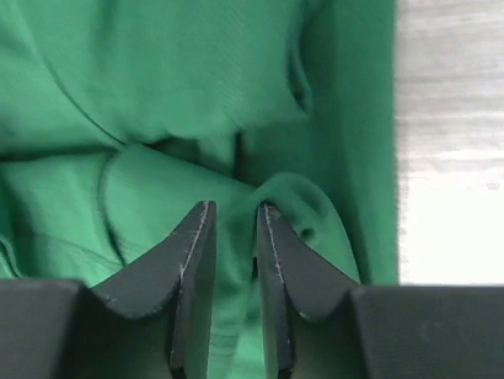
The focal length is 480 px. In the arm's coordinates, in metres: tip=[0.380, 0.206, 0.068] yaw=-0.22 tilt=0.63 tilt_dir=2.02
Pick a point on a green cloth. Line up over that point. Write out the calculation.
Green cloth: at (148, 41)
Where the gripper would land: (252, 198)
Error right in the image ≈ -0.046 m
Error up in the image ≈ 0.046 m
Image right, in the arm's axes = (cos(yaw), sin(yaw)) = (cos(-0.22), sin(-0.22)) = (0.976, -0.218)
Image up, in the arm's axes = (-sin(yaw), cos(yaw)) = (0.218, 0.976)
Move = error right × image right + error up × image up = -0.046 × (0.976, -0.218) + 0.046 × (0.218, 0.976) = (-0.035, 0.055) m
Target = tip + move = (0.380, 0.206) + (-0.035, 0.055) = (0.345, 0.261) m
Distance to move = √((-0.035)² + 0.055²) = 0.065 m
Already lined up (within 0.02 m)? 0.065 ≥ 0.02, so no
